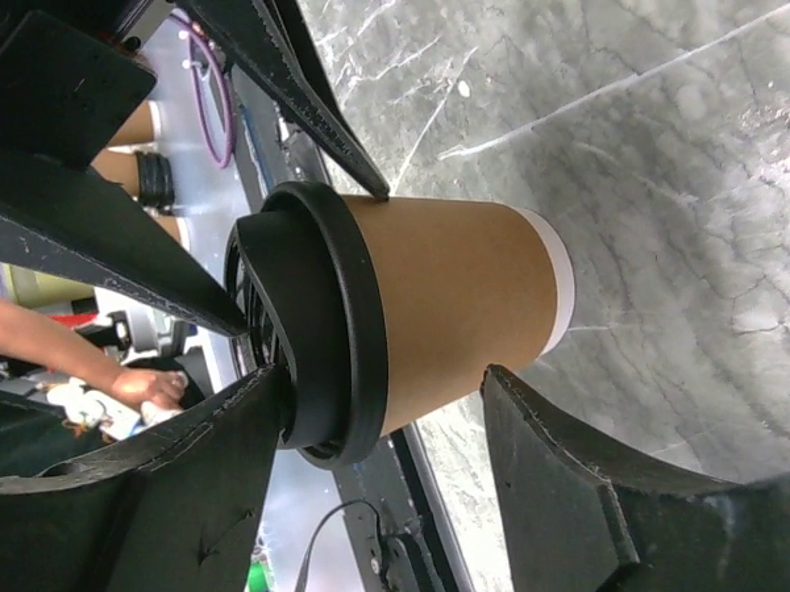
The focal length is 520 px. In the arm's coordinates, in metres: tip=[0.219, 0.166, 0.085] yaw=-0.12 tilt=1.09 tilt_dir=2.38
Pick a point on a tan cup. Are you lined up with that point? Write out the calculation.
Tan cup: at (475, 275)
Going straight down, the gripper lands at: (532, 336)
Error right in the picture ≈ 0.006 m (as if seen from straight overhead; perspective puts the point's pixel left of the landing spot)
Error up in the picture ≈ 0.028 m
Picture right, in the arm's axes = (cos(yaw), sin(yaw)) = (cos(-0.12), sin(-0.12)) = (0.993, -0.120)
Picture up, in the arm's axes = (-sin(yaw), cos(yaw)) = (0.120, 0.993)
Move = error right × picture right + error up × picture up = 0.006 × (0.993, -0.120) + 0.028 × (0.120, 0.993) = (0.009, 0.027) m
New position = tip + move = (0.219, 0.166) + (0.009, 0.027) = (0.228, 0.193) m
Length of the move = √(0.009² + 0.027²) = 0.028 m
Lined up (within 0.02 m)? 0.028 ≥ 0.02, so no
